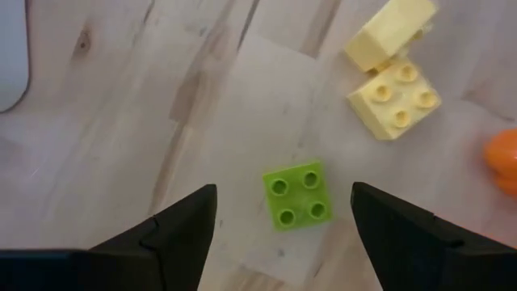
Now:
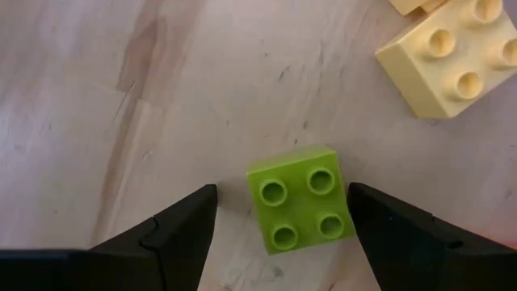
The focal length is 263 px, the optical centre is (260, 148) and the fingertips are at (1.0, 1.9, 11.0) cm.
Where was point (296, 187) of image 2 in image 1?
[295, 183]
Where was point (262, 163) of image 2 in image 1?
[272, 168]
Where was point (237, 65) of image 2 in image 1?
[254, 103]
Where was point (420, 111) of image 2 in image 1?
[377, 135]
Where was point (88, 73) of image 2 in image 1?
[150, 106]
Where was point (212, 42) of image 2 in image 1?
[238, 88]
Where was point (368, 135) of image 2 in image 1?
[344, 151]
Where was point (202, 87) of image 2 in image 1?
[230, 117]
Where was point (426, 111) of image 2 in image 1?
[379, 135]
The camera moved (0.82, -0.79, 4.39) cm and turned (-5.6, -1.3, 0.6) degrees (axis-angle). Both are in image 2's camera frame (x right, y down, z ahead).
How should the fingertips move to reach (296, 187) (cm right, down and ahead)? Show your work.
Match in image 1: (295, 183)
Lens distortion: small
Without the rotation = (295, 183) rotated by (5.6, 1.3, -0.6) degrees = (301, 157)
Disparity in y = 157 - 187 = -30 px
Pixels from centre = 157 - 148 = 9 px
Depth = (focal length * move down - pixels from centre * move ahead) / disparity = (263 * (-0.79) - 9 * 4.39) / (-30) = (-207.77 - 39.51) / (-30) = -247.28 / (-30) = 8.2 cm
Right of the camera = (x - centre x) * depth / focal length = (296 - 260) * 8.2 / 263 = 1.1 cm
Down from the camera = (y - centre y) * depth / focal length = (187 - 148) * 8.2 / 263 = 1.2 cm
From the fingertips = (right, down, depth) - fingertips = (1.1, 1.2, 8.2) - (1.0, 1.9, 11.0) = (0.1, -0.7, -2.8) cm
Between the fingers? maybe
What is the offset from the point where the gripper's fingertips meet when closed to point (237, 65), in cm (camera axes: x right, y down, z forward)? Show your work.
Match in image 1: (254, 103)
Lens distortion: small
Without the rotation = (254, 103) rotated by (5.6, 1.3, -0.6) degrees = (259, 76)
Disparity in x = 259 - 237 = 22 px
Pixels from centre = 259 - 260 = -1 px
Depth = (focal length * move right - pixels from centre * move ahead) / disparity = (263 * 0.82 - (-1) * 4.39) / 22 = (215.66 - (-4.39)) / 22 = 220.05 / 22 = 10.0 cm
Right of the camera = (x - centre x) * depth / focal length = (237 - 260) * 10.0 / 263 = -0.9 cm
Down from the camera = (y - centre y) * depth / focal length = (65 - 148) * 10.0 / 263 = -3.2 cm
From the fingertips = (right, down, depth) - fingertips = (-0.9, -3.2, 10.0) - (1.0, 1.9, 11.0) = (-1.9, -5.1, -1.0) cm
Between the fingers? no
